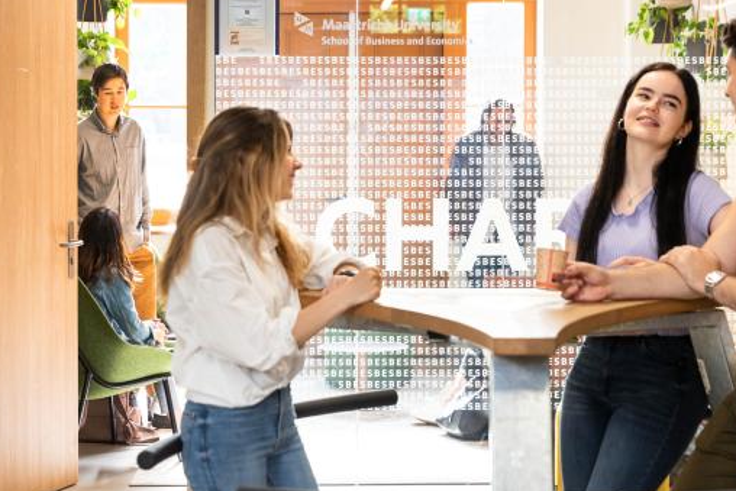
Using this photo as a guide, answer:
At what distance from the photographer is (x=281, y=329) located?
2331mm

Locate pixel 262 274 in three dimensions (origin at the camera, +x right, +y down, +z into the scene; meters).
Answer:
(-0.19, 0.05, 2.39)

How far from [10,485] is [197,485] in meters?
2.61

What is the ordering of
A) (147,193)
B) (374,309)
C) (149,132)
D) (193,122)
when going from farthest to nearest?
(149,132) > (147,193) > (193,122) > (374,309)

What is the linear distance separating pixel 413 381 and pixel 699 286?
7.33 feet

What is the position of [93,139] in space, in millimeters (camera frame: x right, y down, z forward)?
(-1340, -517, 6597)

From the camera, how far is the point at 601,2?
4.51 metres

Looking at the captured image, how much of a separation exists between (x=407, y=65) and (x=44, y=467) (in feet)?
6.57

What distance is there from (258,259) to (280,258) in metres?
0.10

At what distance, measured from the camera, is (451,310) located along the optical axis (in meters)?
2.36

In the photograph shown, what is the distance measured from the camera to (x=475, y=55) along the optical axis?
452cm

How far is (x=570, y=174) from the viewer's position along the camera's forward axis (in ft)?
15.0

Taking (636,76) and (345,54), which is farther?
(345,54)

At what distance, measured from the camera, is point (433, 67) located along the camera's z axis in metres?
4.53

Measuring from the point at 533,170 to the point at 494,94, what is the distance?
29 cm

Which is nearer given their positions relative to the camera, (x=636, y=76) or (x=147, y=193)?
(x=636, y=76)

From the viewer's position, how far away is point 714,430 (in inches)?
100

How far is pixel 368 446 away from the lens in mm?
4654

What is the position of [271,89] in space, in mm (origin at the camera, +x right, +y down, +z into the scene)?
(-325, -527, 4541)

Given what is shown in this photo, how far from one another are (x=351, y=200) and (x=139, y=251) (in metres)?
2.18

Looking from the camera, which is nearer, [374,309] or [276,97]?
[374,309]

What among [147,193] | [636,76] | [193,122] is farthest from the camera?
[147,193]

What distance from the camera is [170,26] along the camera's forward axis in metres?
9.12
